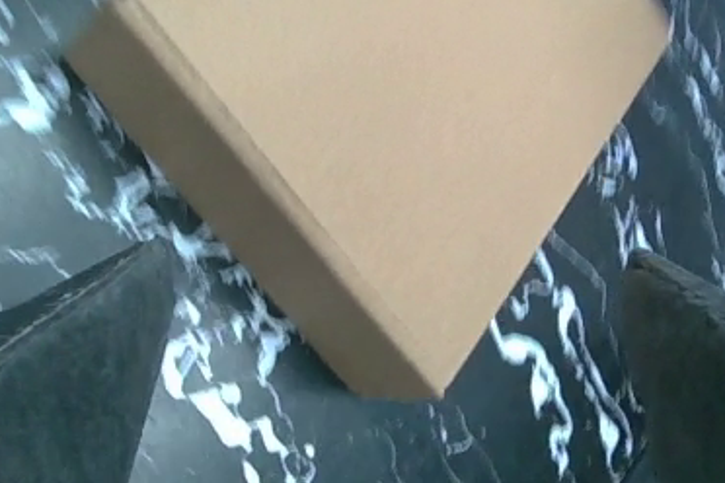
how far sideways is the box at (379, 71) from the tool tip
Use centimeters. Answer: 0.8cm to the left.
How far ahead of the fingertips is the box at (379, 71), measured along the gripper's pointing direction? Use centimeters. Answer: 13.3cm.
